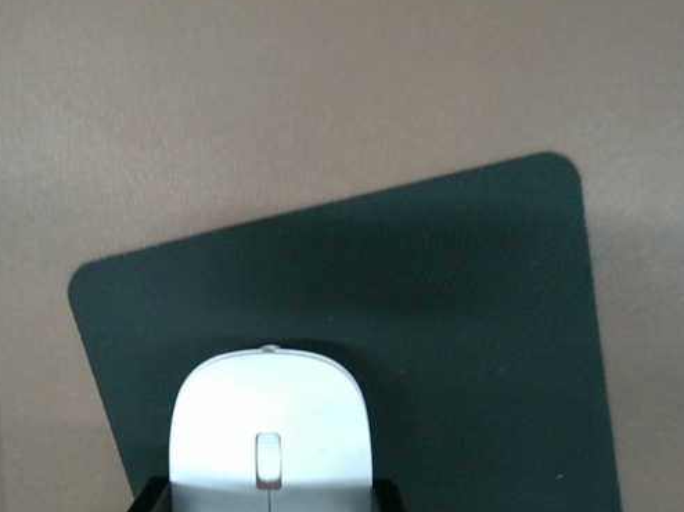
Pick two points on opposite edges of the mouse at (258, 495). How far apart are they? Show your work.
True span ≈ 5.4 cm
Edges: (172, 497), (372, 494)
Span in pixels = sqrt((372 - 172)^2 + (497 - 494)^2) = 200 px
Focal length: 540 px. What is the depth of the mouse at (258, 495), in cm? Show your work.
Distance from the camera = focal length * true span / span in pixels = 540 * 5.4 / 200 = 14.6 cm
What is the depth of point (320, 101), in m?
0.16
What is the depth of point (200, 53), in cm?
15.7
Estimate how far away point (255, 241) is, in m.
0.17
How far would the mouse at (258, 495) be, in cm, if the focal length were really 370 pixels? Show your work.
Distance from the camera = focal length * true span / span in pixels = 370 * 5.4 / 200 = 10.0 cm
